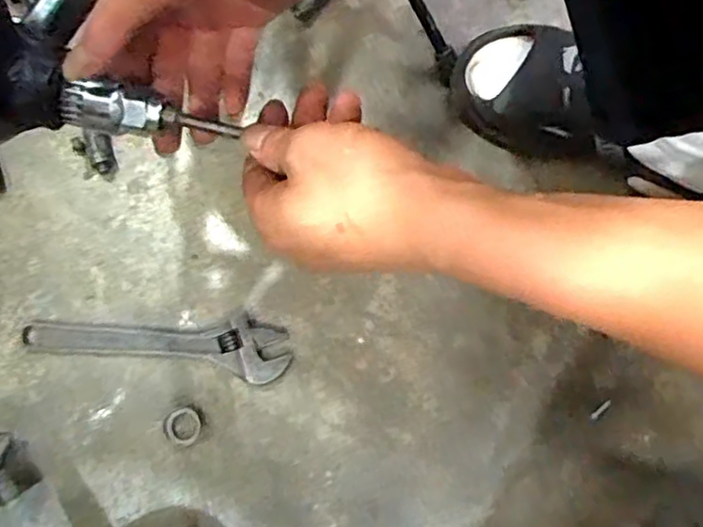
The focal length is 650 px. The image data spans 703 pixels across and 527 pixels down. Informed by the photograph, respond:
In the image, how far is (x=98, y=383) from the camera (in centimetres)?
57.9

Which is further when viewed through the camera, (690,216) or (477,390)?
(477,390)

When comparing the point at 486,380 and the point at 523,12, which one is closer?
the point at 486,380

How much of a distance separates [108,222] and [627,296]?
495mm

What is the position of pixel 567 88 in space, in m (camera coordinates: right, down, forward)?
(0.182, -0.147, 0.544)

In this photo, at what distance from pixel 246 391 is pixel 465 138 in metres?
0.311

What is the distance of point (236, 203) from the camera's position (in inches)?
23.97

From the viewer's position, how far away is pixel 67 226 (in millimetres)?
605

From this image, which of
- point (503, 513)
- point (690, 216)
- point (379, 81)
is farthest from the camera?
point (379, 81)

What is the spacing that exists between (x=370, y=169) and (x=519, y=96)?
0.346m

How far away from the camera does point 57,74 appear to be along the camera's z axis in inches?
12.80

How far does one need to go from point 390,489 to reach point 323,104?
357mm

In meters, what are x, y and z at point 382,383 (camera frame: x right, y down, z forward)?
(0.028, 0.107, 0.578)

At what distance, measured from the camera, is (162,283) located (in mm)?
595

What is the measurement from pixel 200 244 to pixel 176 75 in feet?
0.846

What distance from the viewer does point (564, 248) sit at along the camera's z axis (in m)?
0.246

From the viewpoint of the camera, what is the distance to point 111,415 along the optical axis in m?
0.573

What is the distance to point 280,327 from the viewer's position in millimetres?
583

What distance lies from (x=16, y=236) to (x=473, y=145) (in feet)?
1.430

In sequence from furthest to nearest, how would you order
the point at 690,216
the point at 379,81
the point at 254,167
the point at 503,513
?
1. the point at 379,81
2. the point at 503,513
3. the point at 254,167
4. the point at 690,216

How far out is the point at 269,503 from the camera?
1.836 feet

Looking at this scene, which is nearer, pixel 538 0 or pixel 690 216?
pixel 690 216

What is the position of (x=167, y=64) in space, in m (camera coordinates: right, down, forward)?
(-0.103, -0.111, 0.361)
